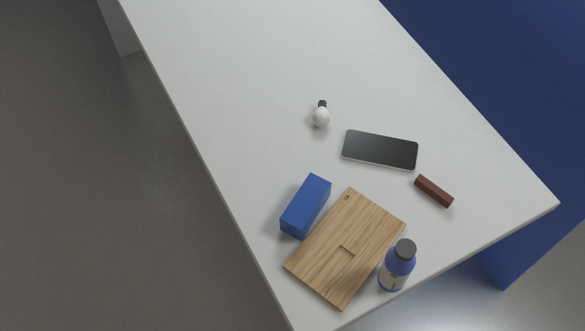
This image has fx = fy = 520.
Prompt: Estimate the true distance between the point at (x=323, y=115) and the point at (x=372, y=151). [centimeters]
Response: roughly 11.4 centimeters

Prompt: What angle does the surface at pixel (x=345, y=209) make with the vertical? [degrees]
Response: roughly 90°

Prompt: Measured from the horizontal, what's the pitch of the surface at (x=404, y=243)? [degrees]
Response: roughly 0°

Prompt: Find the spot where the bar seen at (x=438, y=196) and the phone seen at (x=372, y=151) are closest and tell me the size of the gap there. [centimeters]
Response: roughly 1.4 centimeters

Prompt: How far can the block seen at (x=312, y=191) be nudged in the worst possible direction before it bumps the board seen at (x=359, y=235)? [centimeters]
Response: roughly 0.4 centimeters

